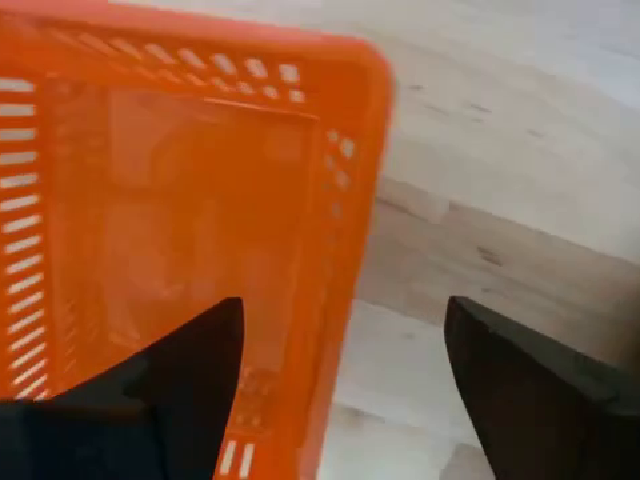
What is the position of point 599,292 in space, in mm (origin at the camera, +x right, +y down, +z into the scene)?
(95, 18, 149)

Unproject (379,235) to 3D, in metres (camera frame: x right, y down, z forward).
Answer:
(0.020, -0.002, 0.146)

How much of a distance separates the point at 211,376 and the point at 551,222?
0.390ft

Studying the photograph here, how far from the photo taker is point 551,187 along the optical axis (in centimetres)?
13.9

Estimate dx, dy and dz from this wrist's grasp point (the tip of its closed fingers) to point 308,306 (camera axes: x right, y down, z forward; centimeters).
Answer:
(-1.1, 0.3, 4.1)

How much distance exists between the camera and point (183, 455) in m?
0.067

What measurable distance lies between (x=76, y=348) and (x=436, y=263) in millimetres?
140

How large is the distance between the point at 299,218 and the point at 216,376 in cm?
7.3

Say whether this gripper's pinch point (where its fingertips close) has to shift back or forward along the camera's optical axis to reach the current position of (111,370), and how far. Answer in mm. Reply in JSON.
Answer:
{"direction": "back", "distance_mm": 44}

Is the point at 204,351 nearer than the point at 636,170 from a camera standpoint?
Yes

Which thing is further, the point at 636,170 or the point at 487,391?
the point at 636,170

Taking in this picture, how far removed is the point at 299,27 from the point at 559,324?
132 millimetres

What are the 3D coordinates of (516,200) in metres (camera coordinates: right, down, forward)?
(0.063, -0.013, 0.141)

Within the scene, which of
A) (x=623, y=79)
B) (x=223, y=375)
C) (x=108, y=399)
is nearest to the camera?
(x=108, y=399)

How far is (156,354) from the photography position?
71mm

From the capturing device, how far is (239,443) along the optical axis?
171 mm

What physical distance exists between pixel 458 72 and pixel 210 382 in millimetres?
110

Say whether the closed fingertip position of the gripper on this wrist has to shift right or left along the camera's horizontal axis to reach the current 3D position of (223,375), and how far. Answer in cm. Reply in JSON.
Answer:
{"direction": "left", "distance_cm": 2.6}

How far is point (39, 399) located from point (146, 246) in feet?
0.249

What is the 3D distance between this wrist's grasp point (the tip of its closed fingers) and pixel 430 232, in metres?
0.051

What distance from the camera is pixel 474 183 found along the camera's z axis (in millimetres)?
140

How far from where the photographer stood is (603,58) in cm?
12.7

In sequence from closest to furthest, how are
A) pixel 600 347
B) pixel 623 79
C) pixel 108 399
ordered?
1. pixel 108 399
2. pixel 623 79
3. pixel 600 347

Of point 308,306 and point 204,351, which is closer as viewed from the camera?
point 204,351

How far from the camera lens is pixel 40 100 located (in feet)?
0.445

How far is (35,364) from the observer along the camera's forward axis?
15.7 centimetres

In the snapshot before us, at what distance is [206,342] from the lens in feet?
0.251
